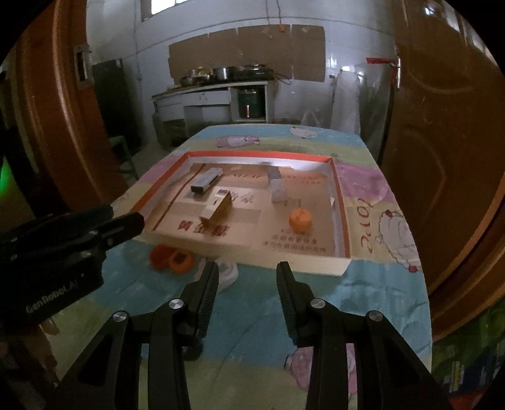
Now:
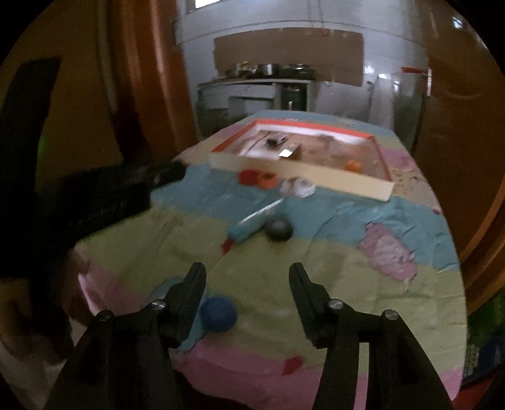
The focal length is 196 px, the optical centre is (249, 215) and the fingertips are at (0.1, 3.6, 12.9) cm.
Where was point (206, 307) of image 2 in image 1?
out of view
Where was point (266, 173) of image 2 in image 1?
[179, 253]
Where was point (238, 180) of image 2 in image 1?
[150, 262]
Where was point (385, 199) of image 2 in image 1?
[340, 274]
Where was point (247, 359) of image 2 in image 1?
out of view
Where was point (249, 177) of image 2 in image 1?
[159, 259]
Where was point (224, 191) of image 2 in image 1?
[137, 277]
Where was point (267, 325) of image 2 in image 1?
out of view
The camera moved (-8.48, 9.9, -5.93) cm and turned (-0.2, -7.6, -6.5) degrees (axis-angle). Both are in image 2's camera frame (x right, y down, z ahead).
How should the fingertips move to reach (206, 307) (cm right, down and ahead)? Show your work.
Match in image 1: out of view, so can't triangulate
Depth by eye ≈ 14.1 cm
Right of the camera ≈ -3.4 cm
Down from the camera ≈ 7.3 cm
From the fingertips = (right, down, depth) - fingertips = (-3.4, 7.3, 14.1) - (0.1, 3.6, 12.9) = (-3.5, 3.7, 1.2) cm
Between the fingers? no
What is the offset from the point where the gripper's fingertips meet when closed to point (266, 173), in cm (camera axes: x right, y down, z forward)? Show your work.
Match in image 1: (179, 253)
Lens distortion: small
Without the rotation = (179, 253) rotated by (0.2, 7.6, 6.5) degrees = (204, 244)
Parallax in y = 244 - 173 = 71 px
Pixels from centre = 244 - 215 = 29 px
Depth = (focal length * move down - pixels from centre * move ahead) / parallax = (196 * 9.9 - 29 * (-5.93)) / 71 = (1940.4 - (-171.97)) / 71 = 2112.37 / 71 = 29.8 cm
Right of the camera ≈ 2.8 cm
Down from the camera ≈ -6.6 cm
From the fingertips = (right, down, depth) - fingertips = (2.8, -6.6, 29.8) - (0.1, 3.6, 12.9) = (2.7, -10.2, 16.9) cm
Between the fingers? no
